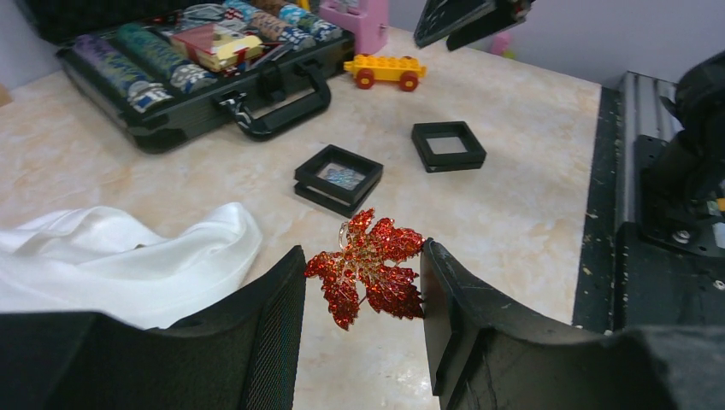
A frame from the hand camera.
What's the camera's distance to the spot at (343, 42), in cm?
52
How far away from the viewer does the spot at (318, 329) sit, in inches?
11
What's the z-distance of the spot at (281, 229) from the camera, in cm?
35
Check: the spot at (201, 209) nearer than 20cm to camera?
no
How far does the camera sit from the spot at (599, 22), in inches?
24
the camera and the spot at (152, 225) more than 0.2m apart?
yes
